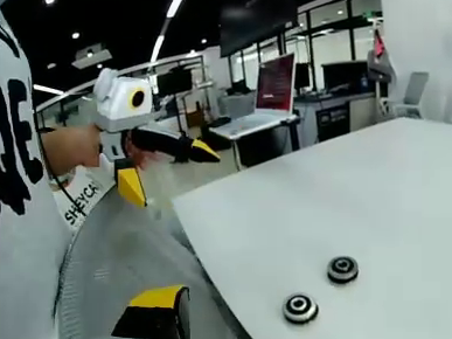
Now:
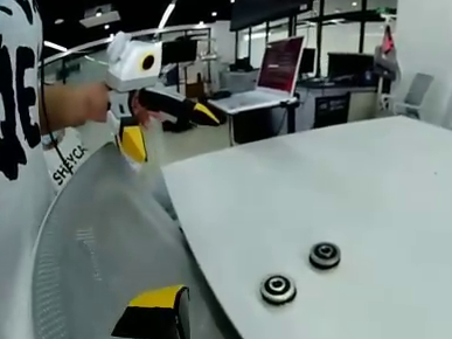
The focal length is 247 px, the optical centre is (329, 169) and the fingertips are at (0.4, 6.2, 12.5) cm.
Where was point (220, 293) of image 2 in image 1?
[242, 318]
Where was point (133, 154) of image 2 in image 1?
[133, 199]
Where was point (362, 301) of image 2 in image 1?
[383, 310]
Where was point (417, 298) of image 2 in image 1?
[437, 301]
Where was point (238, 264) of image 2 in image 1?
[259, 289]
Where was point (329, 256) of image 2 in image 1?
[347, 270]
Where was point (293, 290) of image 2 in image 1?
[315, 307]
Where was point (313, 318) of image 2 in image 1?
[335, 333]
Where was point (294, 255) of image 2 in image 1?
[312, 272]
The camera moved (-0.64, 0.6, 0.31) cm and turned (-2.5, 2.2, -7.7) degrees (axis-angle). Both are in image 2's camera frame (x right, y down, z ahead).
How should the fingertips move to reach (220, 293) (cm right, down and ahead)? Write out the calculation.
Match in image 1: (242, 318)
Lens distortion: too large to triangulate
Estimated depth ≈ 25.4 cm
Right of the camera ≈ -13.4 cm
Down from the camera ≈ 15.3 cm
Offset = (right, down, depth) - fingertips = (-13.4, 15.3, 25.4) - (0.4, 6.2, 12.5) = (-13.8, 9.1, 12.9) cm
Would the fingertips close on that exact spot? no
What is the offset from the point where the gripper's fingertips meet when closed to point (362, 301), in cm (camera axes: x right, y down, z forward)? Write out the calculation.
Match in image 1: (383, 310)
Lens distortion: too large to triangulate
Estimated depth ≈ 26.8 cm
Right of the camera ≈ 4.0 cm
Down from the camera ≈ 16.0 cm
Offset = (right, down, depth) - fingertips = (4.0, 16.0, 26.8) - (0.4, 6.2, 12.5) = (3.6, 9.8, 14.3) cm
Would the fingertips close on that exact spot? no
